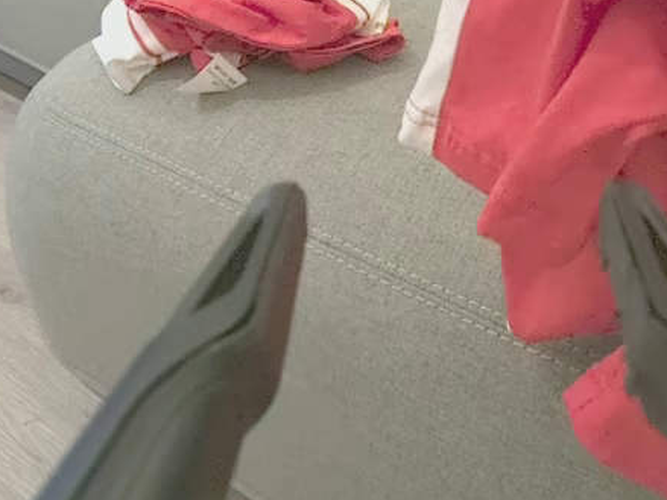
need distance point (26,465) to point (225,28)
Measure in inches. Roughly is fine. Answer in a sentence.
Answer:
The real-world distance between point (26,465) and point (225,28) is approximately 18 inches.
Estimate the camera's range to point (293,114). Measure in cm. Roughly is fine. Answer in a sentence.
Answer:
The distance between the lens and point (293,114) is 45 centimeters.
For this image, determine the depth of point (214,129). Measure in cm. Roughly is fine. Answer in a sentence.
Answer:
From the lens, point (214,129) is about 46 centimeters away.
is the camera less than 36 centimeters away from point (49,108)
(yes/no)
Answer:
No.
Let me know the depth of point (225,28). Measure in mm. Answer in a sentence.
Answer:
In camera coordinates, point (225,28) has a depth of 429 millimeters.
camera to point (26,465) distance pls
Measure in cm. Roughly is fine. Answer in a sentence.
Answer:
The range from the camera to point (26,465) is 71 centimeters.
